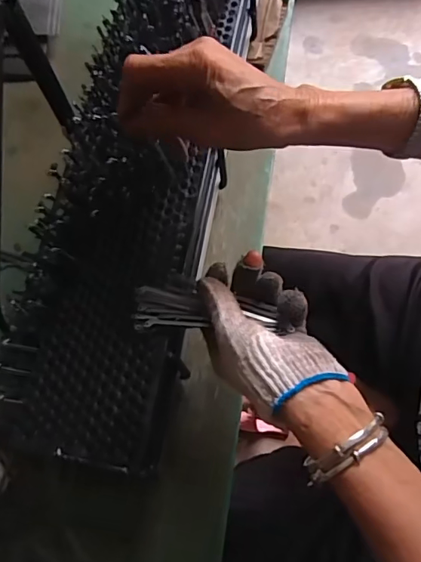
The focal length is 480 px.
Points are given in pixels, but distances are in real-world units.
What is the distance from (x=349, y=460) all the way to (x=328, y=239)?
0.89 metres

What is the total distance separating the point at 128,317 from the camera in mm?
401

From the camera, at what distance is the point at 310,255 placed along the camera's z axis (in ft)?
2.05

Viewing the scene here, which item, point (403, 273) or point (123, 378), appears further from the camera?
point (403, 273)

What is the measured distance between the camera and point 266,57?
23.34 inches

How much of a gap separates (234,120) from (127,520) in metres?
0.36

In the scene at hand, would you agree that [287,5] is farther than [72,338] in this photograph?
Yes

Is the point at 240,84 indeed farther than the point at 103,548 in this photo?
No

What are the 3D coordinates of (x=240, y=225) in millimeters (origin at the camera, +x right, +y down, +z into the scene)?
(34, -62, 533)

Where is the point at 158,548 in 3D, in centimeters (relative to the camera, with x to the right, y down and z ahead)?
(-4.7, 24.1, 42.9)

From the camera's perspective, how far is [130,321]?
0.40 metres

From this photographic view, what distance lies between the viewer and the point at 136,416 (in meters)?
0.37

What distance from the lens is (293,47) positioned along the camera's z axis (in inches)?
54.19

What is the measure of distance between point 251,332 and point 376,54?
128.2 cm

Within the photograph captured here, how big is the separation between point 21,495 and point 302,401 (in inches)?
11.92

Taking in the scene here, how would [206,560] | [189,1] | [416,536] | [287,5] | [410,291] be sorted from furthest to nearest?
1. [287,5]
2. [410,291]
3. [189,1]
4. [206,560]
5. [416,536]

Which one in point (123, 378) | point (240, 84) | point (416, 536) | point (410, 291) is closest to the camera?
point (416, 536)

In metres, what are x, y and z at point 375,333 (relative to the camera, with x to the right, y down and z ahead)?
(0.187, 0.059, 0.537)

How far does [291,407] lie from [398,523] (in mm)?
89

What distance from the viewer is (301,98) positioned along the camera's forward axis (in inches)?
13.37

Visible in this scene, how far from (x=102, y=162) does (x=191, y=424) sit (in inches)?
9.97

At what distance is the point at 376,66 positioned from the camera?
1314mm

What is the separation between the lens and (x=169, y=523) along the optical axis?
43.8 centimetres
